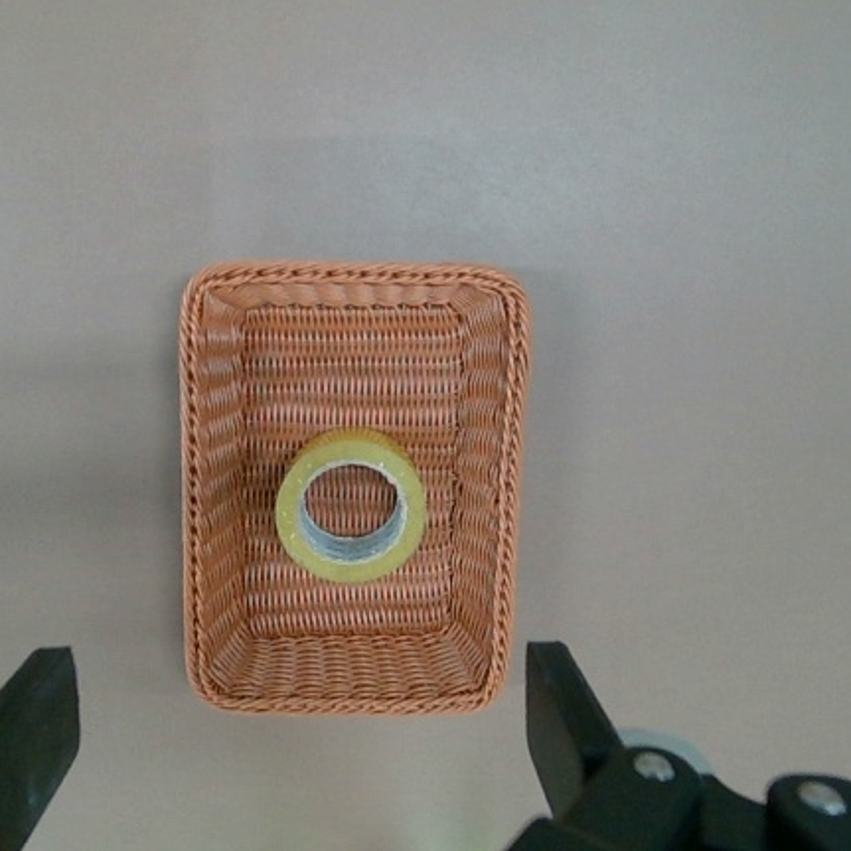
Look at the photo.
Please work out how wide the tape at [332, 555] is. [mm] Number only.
109
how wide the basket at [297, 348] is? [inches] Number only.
9.6
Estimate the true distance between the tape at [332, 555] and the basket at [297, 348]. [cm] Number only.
16.1
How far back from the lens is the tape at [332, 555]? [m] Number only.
0.581
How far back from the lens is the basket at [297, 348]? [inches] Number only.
23.4
